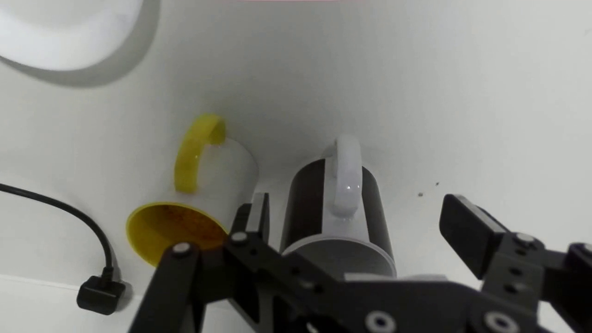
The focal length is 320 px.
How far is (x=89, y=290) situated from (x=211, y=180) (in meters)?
0.286

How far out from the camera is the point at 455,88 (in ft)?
0.799

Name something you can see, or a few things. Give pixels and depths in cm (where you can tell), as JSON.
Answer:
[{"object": "plug", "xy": [100, 296], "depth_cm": 39.5}, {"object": "black-and-white mug", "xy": [337, 210]}, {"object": "yellow-handled mug", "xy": [219, 181], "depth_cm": 23.9}, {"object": "plate", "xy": [70, 48], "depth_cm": 24.3}]

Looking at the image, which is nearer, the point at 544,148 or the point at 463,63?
the point at 463,63

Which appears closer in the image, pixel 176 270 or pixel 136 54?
pixel 176 270

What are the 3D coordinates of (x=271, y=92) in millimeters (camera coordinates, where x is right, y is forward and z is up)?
(-16, 258, 60)

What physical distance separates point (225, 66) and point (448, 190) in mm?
230

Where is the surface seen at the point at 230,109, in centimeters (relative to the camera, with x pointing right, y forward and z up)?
(-5.2, 27.1, 4.8)

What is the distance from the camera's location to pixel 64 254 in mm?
411

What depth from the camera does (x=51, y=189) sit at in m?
0.346

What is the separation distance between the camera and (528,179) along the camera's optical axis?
0.934 ft

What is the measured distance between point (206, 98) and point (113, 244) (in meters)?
0.246

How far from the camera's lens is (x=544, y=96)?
241 mm

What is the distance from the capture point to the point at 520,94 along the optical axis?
24.2 cm

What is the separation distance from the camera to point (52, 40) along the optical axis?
0.243 meters

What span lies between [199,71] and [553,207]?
13.57 inches

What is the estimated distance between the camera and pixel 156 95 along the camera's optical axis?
269 mm

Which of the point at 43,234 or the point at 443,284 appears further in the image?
the point at 43,234
